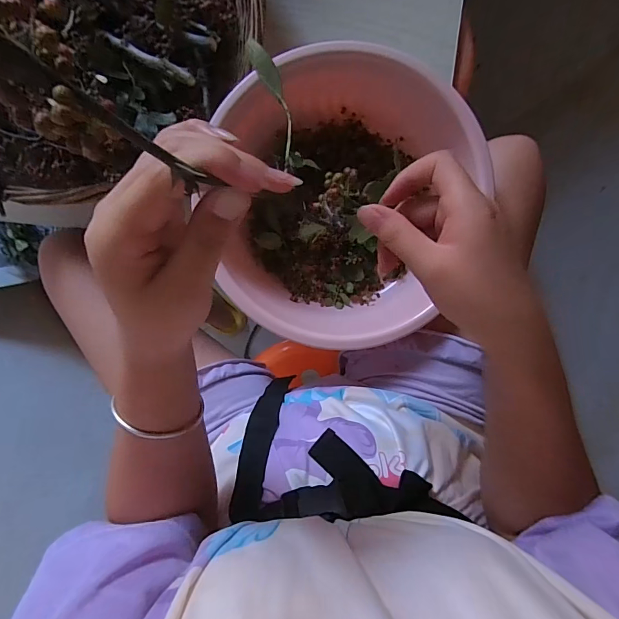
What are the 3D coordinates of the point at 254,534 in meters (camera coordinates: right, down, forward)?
(-0.036, 0.146, 0.256)

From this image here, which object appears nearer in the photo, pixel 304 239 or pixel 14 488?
pixel 304 239

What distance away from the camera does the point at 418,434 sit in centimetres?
40.0

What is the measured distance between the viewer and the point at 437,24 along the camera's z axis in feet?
1.721

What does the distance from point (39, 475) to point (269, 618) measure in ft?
1.934

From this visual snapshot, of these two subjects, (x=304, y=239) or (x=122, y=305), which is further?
(x=304, y=239)

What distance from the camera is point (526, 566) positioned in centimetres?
23.3

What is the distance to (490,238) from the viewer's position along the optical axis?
213 mm

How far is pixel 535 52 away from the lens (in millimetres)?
890

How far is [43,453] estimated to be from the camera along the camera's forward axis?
0.644 m

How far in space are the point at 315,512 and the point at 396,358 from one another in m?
0.224

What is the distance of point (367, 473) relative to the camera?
13.92 inches

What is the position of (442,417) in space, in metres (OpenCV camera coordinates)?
(0.154, 0.124, 0.454)

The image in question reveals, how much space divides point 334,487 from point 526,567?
15.2 centimetres

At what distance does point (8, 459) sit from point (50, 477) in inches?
2.64

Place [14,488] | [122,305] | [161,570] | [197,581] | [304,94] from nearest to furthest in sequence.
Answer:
[122,305]
[197,581]
[161,570]
[304,94]
[14,488]

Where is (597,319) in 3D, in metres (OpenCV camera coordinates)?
(0.751, 0.026, 1.024)

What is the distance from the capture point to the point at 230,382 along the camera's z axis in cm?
50.8

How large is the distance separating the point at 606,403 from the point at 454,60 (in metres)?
1.033

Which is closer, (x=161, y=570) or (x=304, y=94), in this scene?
(x=161, y=570)

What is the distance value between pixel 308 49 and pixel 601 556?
19.79 inches

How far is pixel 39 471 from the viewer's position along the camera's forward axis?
62.2 cm

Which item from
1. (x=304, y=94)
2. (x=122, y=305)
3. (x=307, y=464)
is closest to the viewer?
(x=122, y=305)
